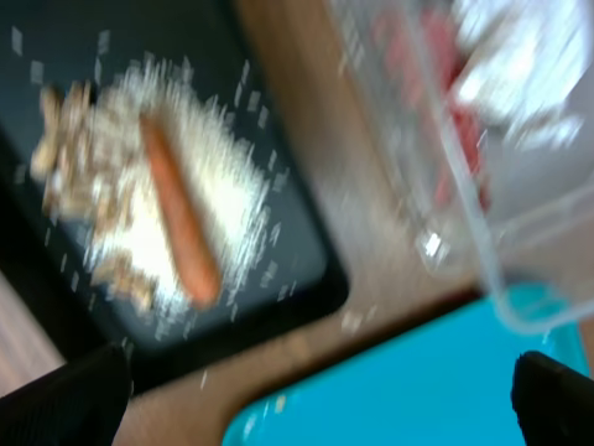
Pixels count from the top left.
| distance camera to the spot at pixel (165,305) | 29 centimetres. |
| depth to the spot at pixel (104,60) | 25 centimetres. |
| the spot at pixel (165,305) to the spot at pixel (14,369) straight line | 12 centimetres. |
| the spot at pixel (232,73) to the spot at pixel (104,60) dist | 7 centimetres. |
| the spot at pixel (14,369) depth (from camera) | 30 centimetres. |
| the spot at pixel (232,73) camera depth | 25 centimetres. |
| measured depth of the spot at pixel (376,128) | 27 centimetres. |
